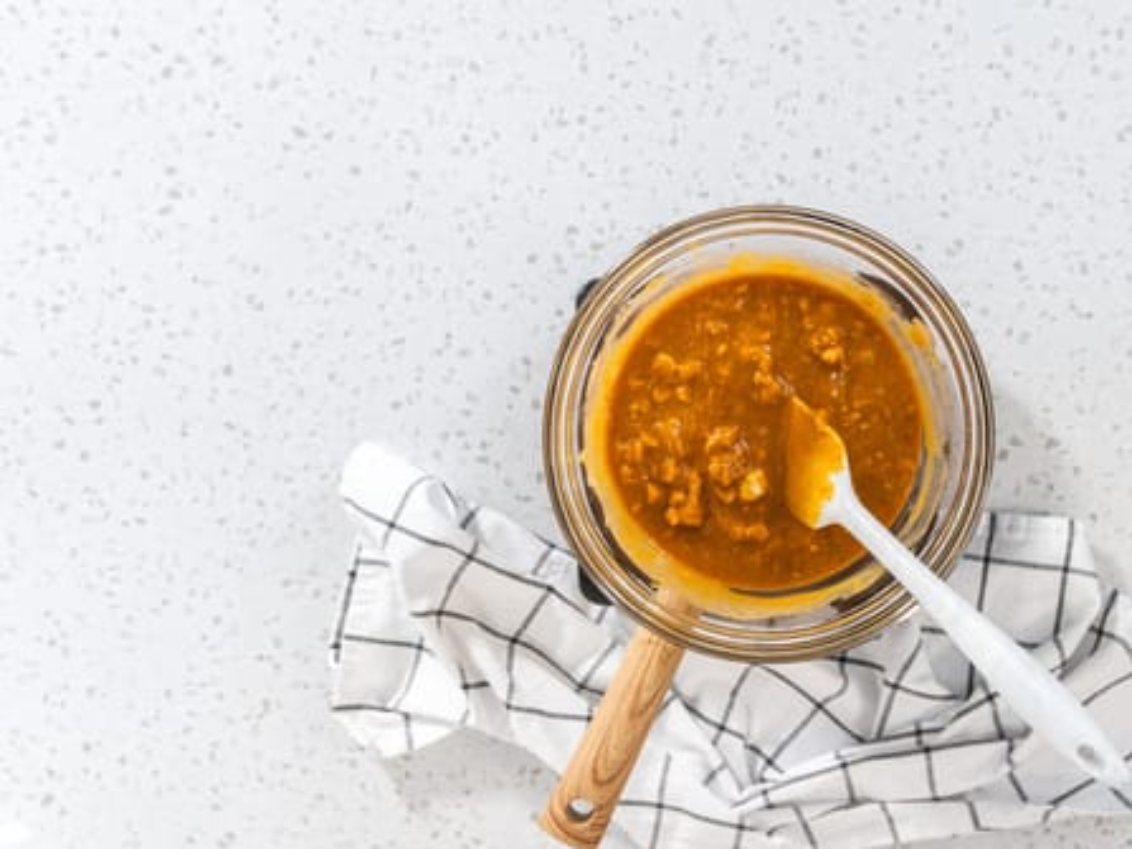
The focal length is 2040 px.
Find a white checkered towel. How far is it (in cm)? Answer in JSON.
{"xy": [735, 718], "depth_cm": 115.5}
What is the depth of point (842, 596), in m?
1.07
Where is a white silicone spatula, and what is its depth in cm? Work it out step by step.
Pixel: (938, 601)
Edges: (786, 434), (1120, 784)
Size in pixels = √((1120 − 786)² + (784 − 434)²) = 484 px
True size ≈ 22.7 cm
Depth = focal length × true size ÷ size in pixels = 2040 × 22.7 ÷ 484 = 95.7 cm
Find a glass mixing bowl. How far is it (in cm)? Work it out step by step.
Pixel: (935, 475)
Edges: (571, 323), (971, 525)
Size in pixels = √((971 − 571)² + (525 − 323)²) = 448 px
True size ≈ 23.3 cm
Depth = focal length × true size ÷ size in pixels = 2040 × 23.3 ÷ 448 = 106.1 cm
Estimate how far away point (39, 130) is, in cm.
113.4
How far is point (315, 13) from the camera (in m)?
1.13
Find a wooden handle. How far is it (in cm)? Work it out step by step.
Pixel: (611, 743)
Edges: (566, 842), (662, 639)
Size in pixels = √((662 − 566)² + (842 − 639)²) = 225 px
True size ≈ 11.4 cm
Depth = focal length × true size ÷ size in pixels = 2040 × 11.4 ÷ 225 = 103.4 cm
